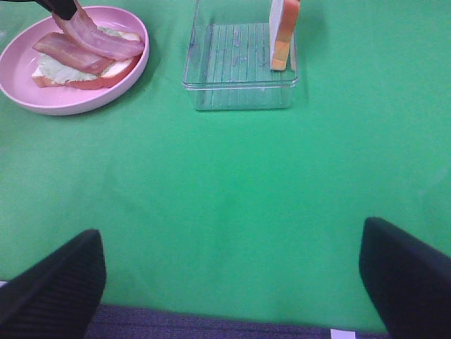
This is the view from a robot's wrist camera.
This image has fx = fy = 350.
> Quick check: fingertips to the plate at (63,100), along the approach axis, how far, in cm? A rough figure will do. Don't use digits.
thirty-six centimetres
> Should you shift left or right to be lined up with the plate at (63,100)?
left
